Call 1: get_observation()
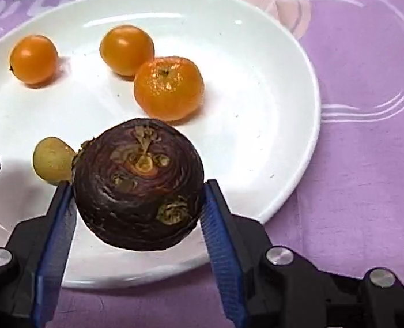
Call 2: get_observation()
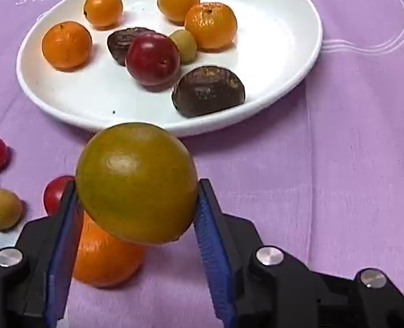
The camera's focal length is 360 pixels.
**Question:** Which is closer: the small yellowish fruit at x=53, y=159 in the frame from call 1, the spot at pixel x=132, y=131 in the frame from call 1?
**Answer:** The spot at pixel x=132, y=131 in the frame from call 1.

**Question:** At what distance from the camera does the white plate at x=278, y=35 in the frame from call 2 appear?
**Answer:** Roughly 27.9 cm.

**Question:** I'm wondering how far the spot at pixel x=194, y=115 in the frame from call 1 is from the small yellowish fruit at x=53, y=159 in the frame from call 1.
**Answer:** Roughly 9.1 cm.

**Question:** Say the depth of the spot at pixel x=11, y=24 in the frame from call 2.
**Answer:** Roughly 34.9 cm.

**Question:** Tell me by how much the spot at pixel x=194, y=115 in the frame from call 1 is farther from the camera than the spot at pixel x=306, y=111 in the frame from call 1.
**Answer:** Roughly 3.5 cm.

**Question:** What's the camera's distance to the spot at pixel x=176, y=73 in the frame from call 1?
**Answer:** Roughly 20.3 cm.

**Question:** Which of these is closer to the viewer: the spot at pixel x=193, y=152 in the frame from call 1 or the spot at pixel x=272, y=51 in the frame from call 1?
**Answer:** The spot at pixel x=193, y=152 in the frame from call 1.

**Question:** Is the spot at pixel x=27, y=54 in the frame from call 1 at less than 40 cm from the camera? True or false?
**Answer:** True.

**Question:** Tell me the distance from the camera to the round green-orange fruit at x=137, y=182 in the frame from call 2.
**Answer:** Roughly 9.8 cm.

